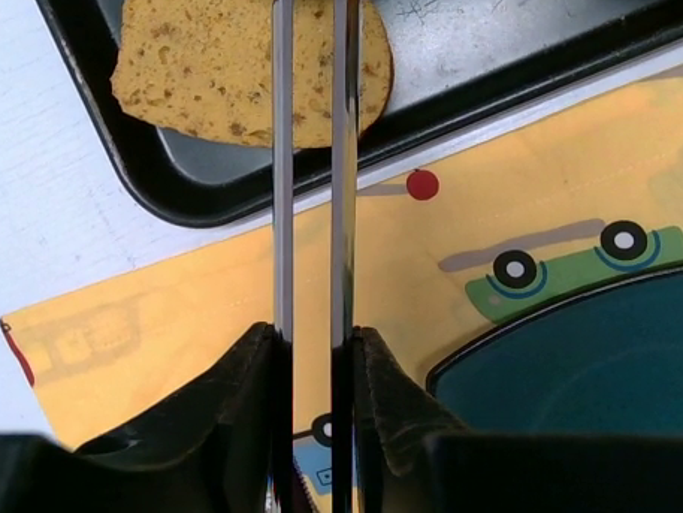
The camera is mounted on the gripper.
Question: Guess how far the black tray near x=496, y=36 is from the lens.
Answer: 24.5 cm

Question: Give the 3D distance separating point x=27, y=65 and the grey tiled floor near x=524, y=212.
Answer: not in view

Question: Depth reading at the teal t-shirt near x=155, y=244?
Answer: not found

Question: the depth at point x=628, y=56?
Answer: 22.4 cm

Question: Could you work out the distance between point x=63, y=0 and point x=369, y=171?
Answer: 14.8 cm

Question: Where in the image can you see the flat toast slice?
Answer: x=206, y=51

